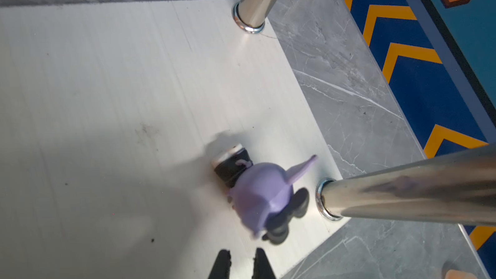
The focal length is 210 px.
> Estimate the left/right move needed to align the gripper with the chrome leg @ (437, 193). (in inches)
3.5in to the right
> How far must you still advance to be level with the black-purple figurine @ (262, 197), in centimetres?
1.9cm
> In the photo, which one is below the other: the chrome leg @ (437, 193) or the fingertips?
the fingertips
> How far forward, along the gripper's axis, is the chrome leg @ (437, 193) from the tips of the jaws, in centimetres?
1.3cm
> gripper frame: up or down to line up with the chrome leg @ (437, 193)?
up
